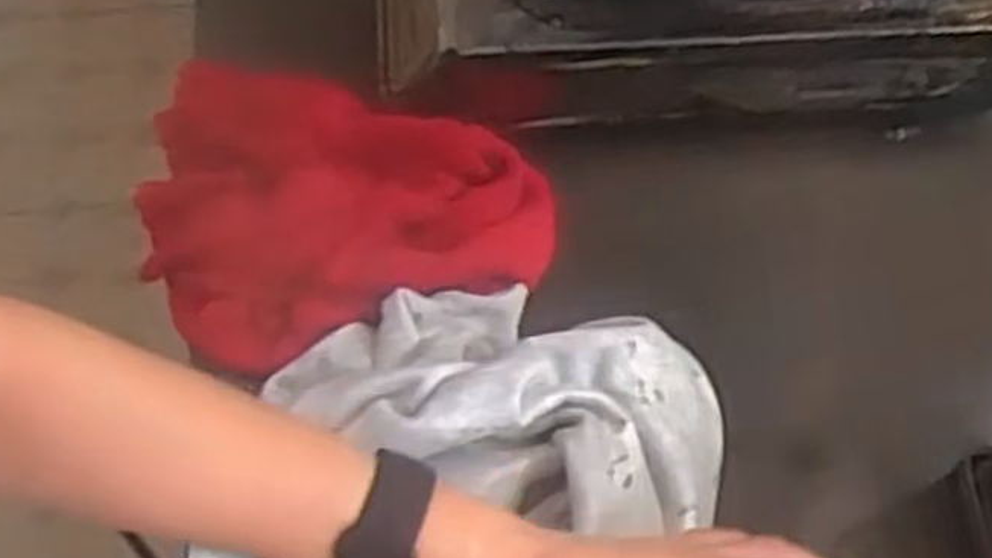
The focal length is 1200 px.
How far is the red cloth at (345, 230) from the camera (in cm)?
68.3
